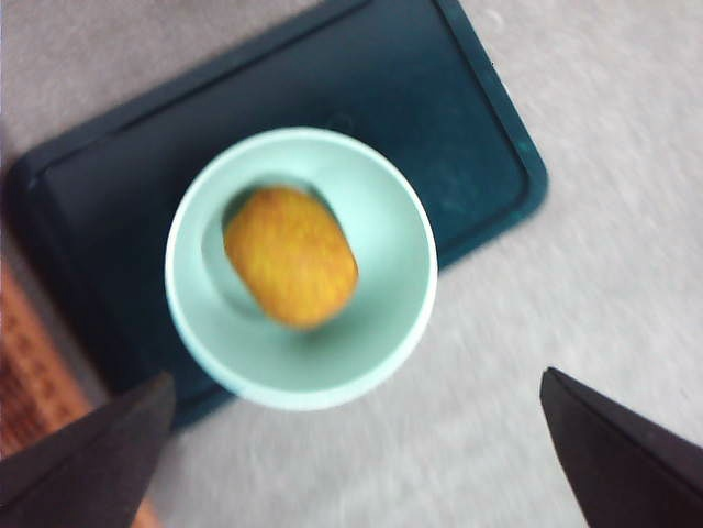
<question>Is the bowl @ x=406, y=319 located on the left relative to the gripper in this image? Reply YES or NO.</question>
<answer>NO</answer>
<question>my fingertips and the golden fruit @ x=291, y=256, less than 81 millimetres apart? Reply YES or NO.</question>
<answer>NO</answer>
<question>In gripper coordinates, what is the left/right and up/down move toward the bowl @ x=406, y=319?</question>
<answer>right: 22 millimetres and down: 39 millimetres</answer>
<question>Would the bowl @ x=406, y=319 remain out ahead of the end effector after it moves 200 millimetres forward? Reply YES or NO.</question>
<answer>NO</answer>
